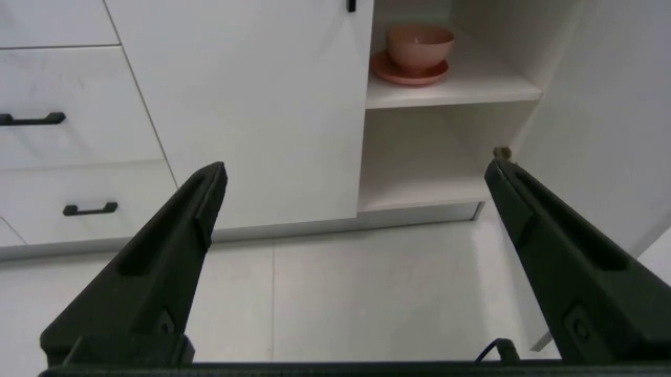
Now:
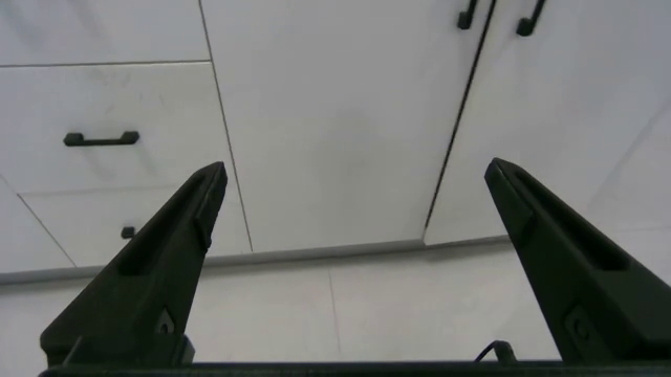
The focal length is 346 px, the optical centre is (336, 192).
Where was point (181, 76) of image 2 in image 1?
[95, 60]
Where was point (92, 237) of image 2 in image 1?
[38, 215]
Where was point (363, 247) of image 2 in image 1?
[306, 228]
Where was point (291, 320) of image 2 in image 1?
[230, 295]
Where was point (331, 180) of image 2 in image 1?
[255, 159]
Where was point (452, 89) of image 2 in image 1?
[355, 70]
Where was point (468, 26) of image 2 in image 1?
[353, 8]
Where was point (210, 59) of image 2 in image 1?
[119, 43]
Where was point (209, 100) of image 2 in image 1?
[124, 82]
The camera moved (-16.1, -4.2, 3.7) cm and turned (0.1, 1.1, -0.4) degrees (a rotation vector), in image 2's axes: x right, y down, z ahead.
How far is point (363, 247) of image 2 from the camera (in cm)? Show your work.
Same point in image 1: (306, 228)
Lens distortion: small
With the camera's turn undone = (306, 228) rotated by (-0.1, -1.1, 0.4) degrees = (299, 228)
Parallax in x = 299 - 363 = -64 px
Pixels from centre = 299 - 336 = -37 px
Depth = (focal length × move right - pixels from centre × move ahead) / parallax = (346 × (-16.1) - (-37) × 3.7) / (-64) = (-5570.6 - (-136.9)) / (-64) = -5433.7 / (-64) = 84.9 cm
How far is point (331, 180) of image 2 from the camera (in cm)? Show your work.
Same point in image 1: (255, 159)
Lens distortion: small
With the camera's turn undone = (255, 159) rotated by (-0.1, -1.1, 0.4) degrees = (248, 159)
Parallax in x = 248 - 331 = -83 px
Pixels from centre = 248 - 336 = -88 px
Depth = (focal length × move right - pixels from centre × move ahead) / parallax = (346 × (-16.1) - (-88) × 3.7) / (-83) = (-5570.6 - (-325.6)) / (-83) = -5245 / (-83) = 63.2 cm
